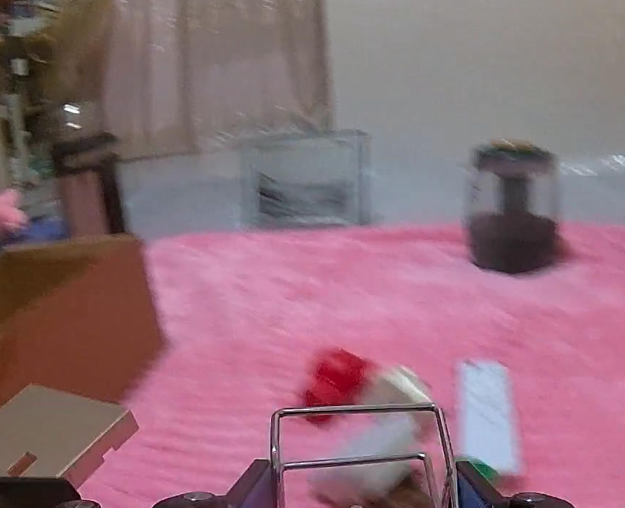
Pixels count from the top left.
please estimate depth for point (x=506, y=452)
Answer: 31.4 centimetres
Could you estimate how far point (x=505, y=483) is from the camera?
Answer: 30.6 centimetres
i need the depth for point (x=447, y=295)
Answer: 57.4 centimetres
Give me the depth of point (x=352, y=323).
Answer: 54.2 centimetres
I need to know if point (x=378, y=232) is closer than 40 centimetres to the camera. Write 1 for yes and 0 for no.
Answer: 0
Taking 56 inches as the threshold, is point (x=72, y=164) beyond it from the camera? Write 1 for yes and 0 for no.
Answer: 0
